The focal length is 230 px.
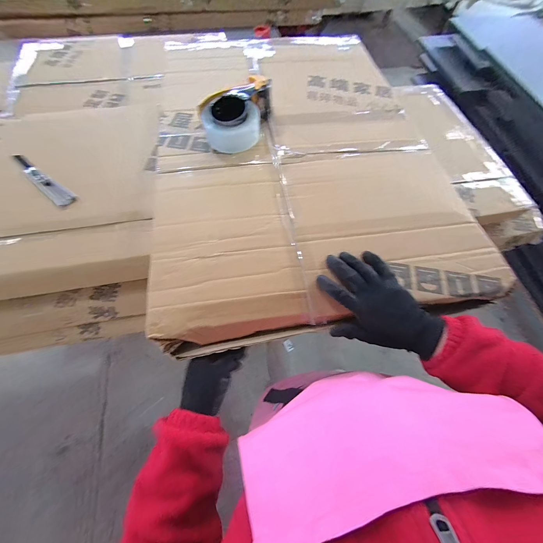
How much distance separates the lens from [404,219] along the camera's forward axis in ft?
1.49

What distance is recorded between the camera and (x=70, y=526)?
1051mm

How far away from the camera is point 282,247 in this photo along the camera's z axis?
0.38 meters

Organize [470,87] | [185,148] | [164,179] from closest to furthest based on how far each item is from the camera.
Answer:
[164,179]
[185,148]
[470,87]

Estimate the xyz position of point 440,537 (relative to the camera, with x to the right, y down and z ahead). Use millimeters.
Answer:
(92, 145, 125)

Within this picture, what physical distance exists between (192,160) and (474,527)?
22.28 inches

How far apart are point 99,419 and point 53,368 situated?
0.41 metres

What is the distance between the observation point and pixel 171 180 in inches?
17.09

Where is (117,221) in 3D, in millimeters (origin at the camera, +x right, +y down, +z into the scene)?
(-318, -103, 473)

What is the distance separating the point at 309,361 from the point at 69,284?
109.2cm

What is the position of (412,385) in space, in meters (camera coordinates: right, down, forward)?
(0.158, 0.127, 0.257)

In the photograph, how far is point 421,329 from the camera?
0.32m

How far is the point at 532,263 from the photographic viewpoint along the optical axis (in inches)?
44.71

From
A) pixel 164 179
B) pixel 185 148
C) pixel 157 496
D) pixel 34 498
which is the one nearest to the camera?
pixel 157 496

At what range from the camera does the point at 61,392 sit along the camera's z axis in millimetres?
1214

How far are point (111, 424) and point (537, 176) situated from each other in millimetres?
2401

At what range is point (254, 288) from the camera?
14.03 inches

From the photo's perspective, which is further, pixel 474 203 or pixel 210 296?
pixel 474 203

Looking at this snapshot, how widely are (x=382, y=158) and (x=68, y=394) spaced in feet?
5.61

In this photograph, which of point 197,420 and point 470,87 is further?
point 470,87

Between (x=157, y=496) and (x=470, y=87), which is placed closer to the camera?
(x=157, y=496)

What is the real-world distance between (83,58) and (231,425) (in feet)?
5.59

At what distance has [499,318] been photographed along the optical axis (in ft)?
4.52
